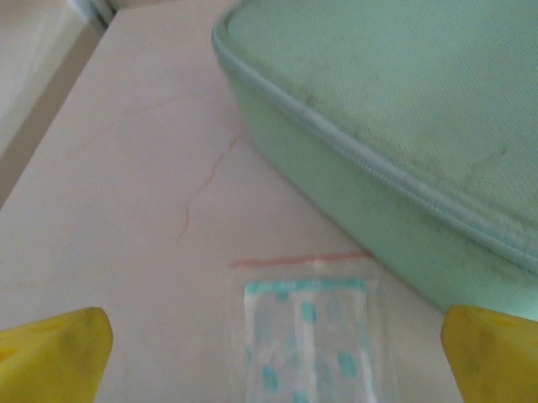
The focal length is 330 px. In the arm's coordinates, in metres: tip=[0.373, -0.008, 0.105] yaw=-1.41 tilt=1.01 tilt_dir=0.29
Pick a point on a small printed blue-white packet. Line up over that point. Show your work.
Small printed blue-white packet: at (307, 337)
Going straight down, the gripper lands at: (310, 357)
Offset right in the image ≈ -0.001 m
Offset up in the image ≈ 0.009 m
Image right, in the arm's axes = (cos(yaw), sin(yaw)) = (cos(-1.41), sin(-1.41)) = (0.160, -0.987)
Image up, in the arm's axes = (-sin(yaw), cos(yaw)) = (0.987, 0.160)
Move = offset right * image right + offset up * image up = -0.001 * (0.160, -0.987) + 0.009 * (0.987, 0.160) = (0.009, 0.002) m
Target = tip + move = (0.373, -0.008) + (0.009, 0.002) = (0.382, -0.006) m
Length of the move = sqrt(0.009^2 + 0.002^2) = 0.009 m
Lined up already (within 0.02 m)? 0.009 < 0.02, so yes
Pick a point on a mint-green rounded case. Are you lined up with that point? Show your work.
Mint-green rounded case: at (395, 126)
Going straight down, the gripper lands at: (310, 357)
Offset right in the image ≈ 0.045 m
Offset up in the image ≈ 0.068 m
Image right, in the arm's axes = (cos(yaw), sin(yaw)) = (cos(-1.41), sin(-1.41)) = (0.160, -0.987)
Image up, in the arm's axes = (-sin(yaw), cos(yaw)) = (0.987, 0.160)
Move = offset right * image right + offset up * image up = 0.045 * (0.160, -0.987) + 0.068 * (0.987, 0.160) = (0.074, -0.034) m
Target = tip + move = (0.373, -0.008) + (0.074, -0.034) = (0.447, -0.042) m
Length of the move = sqrt(0.074^2 + (-0.034)^2) = 0.081 m
Lined up (within 0.02 m)? 0.081 >= 0.02, so no
